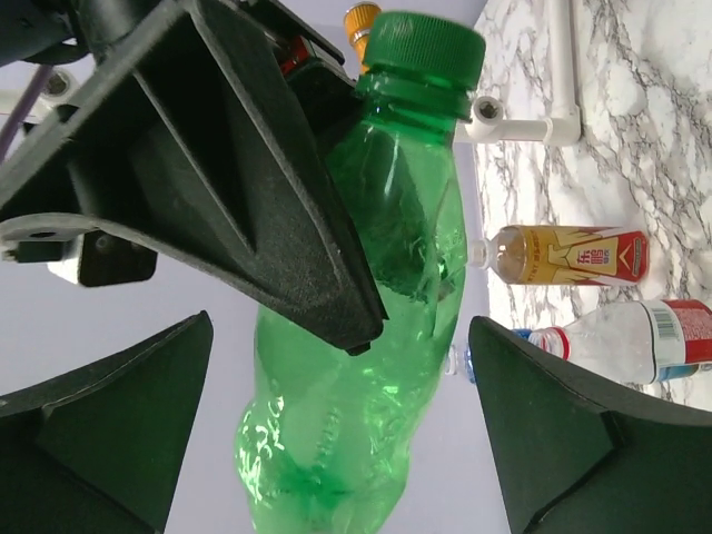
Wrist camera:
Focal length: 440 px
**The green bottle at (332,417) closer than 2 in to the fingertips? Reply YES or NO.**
YES

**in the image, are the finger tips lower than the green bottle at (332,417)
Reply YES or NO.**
NO

